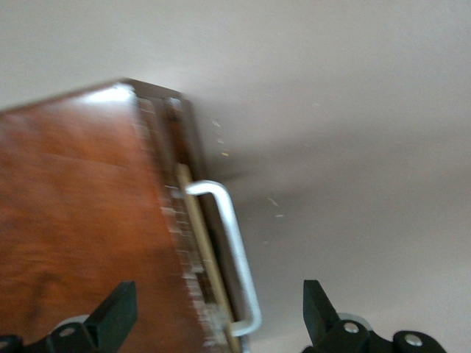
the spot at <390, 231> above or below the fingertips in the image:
above
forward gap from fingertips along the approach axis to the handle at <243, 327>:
11.0 cm
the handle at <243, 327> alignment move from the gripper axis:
1.6 cm to the right; 9.5 cm down
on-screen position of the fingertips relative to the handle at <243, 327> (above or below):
above
